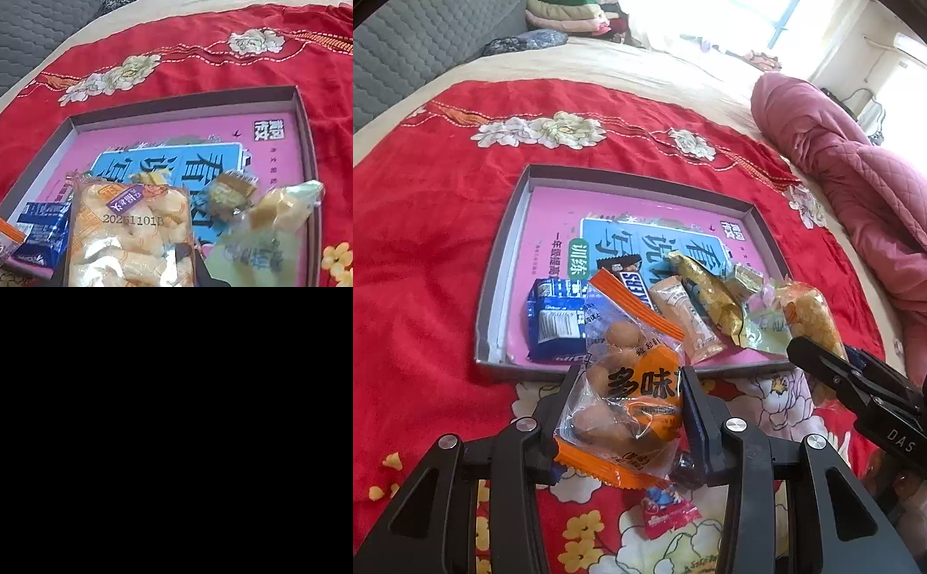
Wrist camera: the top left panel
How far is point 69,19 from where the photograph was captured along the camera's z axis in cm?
104.7

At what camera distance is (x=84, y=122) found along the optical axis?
1.237 feet

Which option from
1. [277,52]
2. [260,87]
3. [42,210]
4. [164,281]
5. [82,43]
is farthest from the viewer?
[82,43]

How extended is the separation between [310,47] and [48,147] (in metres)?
0.391

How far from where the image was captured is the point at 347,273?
0.479 ft

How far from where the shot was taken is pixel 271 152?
0.823ft

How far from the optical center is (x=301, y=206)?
15.3 cm

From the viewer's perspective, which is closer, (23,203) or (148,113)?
(23,203)

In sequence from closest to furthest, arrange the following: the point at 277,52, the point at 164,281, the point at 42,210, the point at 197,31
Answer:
the point at 164,281 < the point at 42,210 < the point at 277,52 < the point at 197,31

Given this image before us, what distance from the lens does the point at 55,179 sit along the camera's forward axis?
32.0cm

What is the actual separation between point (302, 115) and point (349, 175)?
0.071m

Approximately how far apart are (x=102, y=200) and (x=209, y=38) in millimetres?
450

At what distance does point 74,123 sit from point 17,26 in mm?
720

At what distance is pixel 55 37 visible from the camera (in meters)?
0.976

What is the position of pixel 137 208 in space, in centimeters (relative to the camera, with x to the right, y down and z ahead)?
(-1.5, 2.5, 10.5)

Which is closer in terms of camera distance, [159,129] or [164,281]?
[164,281]

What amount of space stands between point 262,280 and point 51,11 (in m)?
1.161

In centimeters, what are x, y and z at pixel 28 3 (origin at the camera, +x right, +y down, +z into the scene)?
(-52.9, -56.2, 87.6)

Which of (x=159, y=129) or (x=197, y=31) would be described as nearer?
(x=159, y=129)

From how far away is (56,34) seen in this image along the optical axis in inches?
38.70

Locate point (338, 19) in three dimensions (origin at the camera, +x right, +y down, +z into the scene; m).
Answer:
(0.264, -0.203, 0.367)

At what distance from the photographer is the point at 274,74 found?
0.342 metres

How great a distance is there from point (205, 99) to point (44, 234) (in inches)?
8.56
